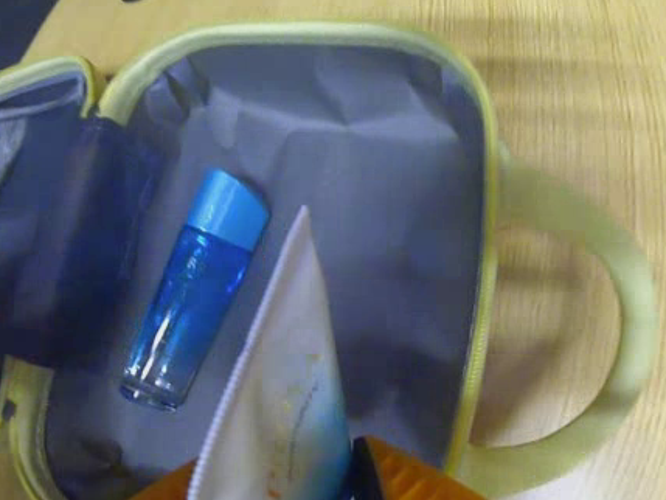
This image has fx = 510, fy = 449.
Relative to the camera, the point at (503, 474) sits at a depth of 16.9 cm.
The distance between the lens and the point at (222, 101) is 29.8 cm.
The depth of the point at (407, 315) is 23.8 cm.
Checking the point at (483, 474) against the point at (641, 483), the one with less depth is the point at (483, 474).
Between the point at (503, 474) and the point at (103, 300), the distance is 22.4 cm.
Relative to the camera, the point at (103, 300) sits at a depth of 25.8 cm.
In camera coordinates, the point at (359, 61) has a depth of 23.5 cm.
